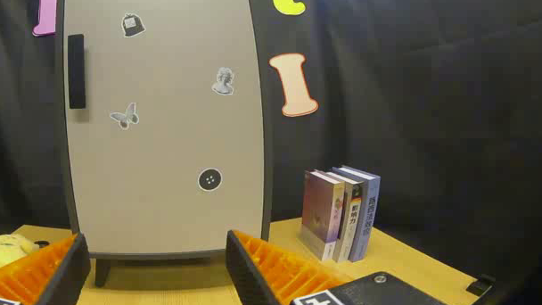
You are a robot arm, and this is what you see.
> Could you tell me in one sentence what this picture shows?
A gripper with orange-lined fingers faces a small grey cabinet or toy fridge decorated with stickers, with some books beside it on a wooden-looking table and a dark cloth behind.
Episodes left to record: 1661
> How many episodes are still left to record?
1661 episodes
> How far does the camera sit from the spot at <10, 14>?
69.6 cm.
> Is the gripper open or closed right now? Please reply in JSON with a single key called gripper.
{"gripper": "open"}
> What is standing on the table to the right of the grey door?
Three books are standing upright on the table to the right of the grey door.
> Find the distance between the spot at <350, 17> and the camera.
116.4 cm.
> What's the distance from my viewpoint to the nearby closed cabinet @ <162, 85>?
43.5 cm.
